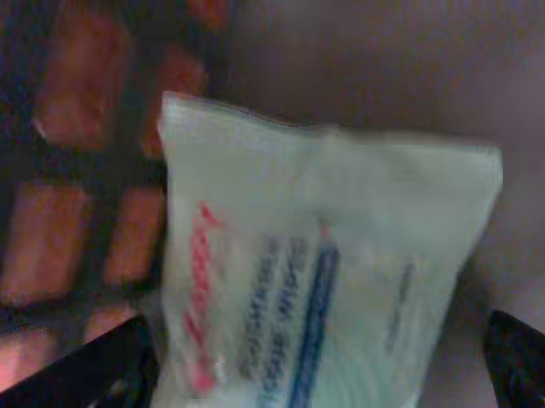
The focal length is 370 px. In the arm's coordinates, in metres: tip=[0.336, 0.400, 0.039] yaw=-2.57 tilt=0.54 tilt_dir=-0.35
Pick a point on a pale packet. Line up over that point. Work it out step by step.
Pale packet: pixel (321, 261)
Spot straight below the gripper: (318, 335)
Gap right in the picture ≈ 0.004 m
Gap up in the picture ≈ 0.021 m
Picture right, in the arm's axes = (cos(yaw), sin(yaw)) = (cos(-2.57), sin(-2.57)) = (-0.841, -0.541)
Picture up, in the arm's axes = (-sin(yaw), cos(yaw)) = (0.541, -0.841)
Move = gap right × picture right + gap up × picture up = 0.004 × (-0.841, -0.541) + 0.021 × (0.541, -0.841) = (0.008, -0.020) m
Goal = tip + move = (0.336, 0.400) + (0.008, -0.020) = (0.344, 0.380) m
Distance to move = √(0.008² + (-0.020)²) = 0.022 m
Already lined up (within 0.02 m)? 0.022 ≥ 0.02, so no
